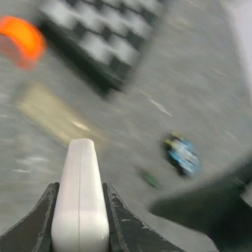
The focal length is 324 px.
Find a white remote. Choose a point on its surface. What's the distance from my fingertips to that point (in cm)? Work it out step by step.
Where the fingertips would meet: at (82, 191), depth ≈ 14.9 cm
White remote: at (80, 233), depth ≈ 9.0 cm
Ahead = object depth − fingertip depth = 9.0 − 14.9 = -5.9 cm
Right of the fingertips ≈ 0.0 cm
Down from the fingertips ≈ 0.4 cm
Distance = √(ahead² + right² + down²) = √((-5.9)² + 0.0² + 0.4²) = 5.9 cm
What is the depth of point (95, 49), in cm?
46.5
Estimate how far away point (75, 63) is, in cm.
46.6
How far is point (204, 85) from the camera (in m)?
0.682
